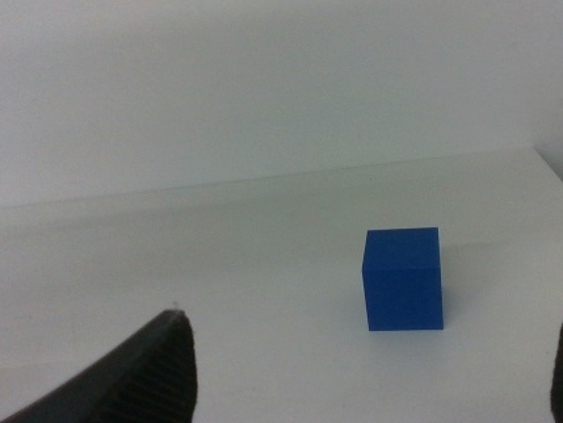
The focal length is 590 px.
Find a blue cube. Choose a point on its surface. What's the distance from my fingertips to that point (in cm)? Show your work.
Where the fingertips would meet: pixel (370, 360), depth ≈ 11.9 cm
Blue cube: pixel (402, 267), depth ≈ 36.7 cm
Ahead = object depth - fingertip depth = 36.7 - 11.9 = 24.8 cm
Right of the fingertips ≈ 3.5 cm
Down from the fingertips ≈ 1.0 cm
Total distance = √(ahead² + right² + down²) = √(24.8² + 3.5² + 1.0²) = 25.1 cm
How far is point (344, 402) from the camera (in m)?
0.341
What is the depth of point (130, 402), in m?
0.088
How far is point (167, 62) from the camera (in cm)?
58.4
